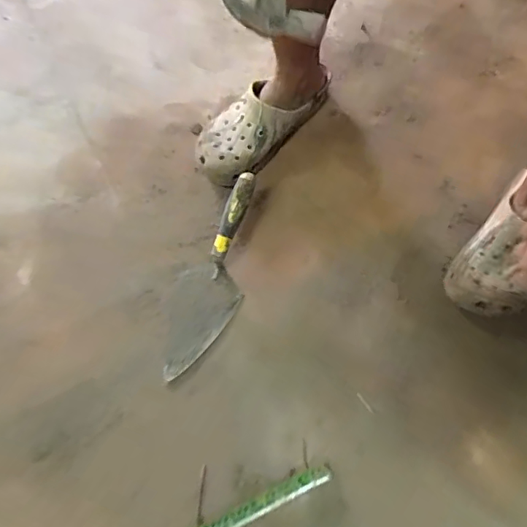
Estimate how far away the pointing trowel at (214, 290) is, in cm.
84.8
